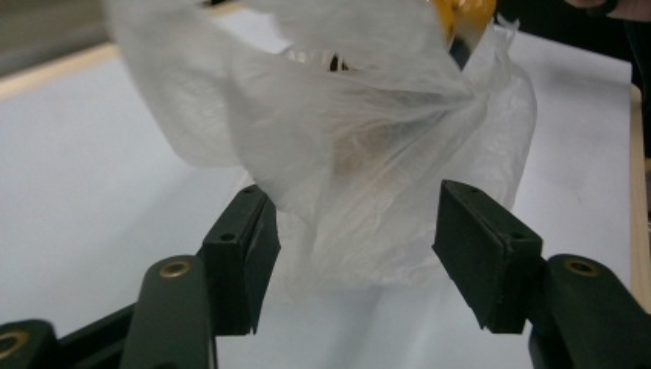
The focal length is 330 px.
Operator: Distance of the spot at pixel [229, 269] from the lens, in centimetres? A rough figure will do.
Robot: Approximately 7 cm.
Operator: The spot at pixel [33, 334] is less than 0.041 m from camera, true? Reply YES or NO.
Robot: NO
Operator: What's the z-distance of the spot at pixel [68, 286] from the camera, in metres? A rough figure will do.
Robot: Close to 0.19 m.
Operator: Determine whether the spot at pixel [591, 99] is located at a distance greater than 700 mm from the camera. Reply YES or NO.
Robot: NO
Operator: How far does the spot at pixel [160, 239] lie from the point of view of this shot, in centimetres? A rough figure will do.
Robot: 22 cm.
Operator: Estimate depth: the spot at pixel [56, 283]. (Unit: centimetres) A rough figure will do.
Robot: The camera is 19 cm from the spot at pixel [56, 283].
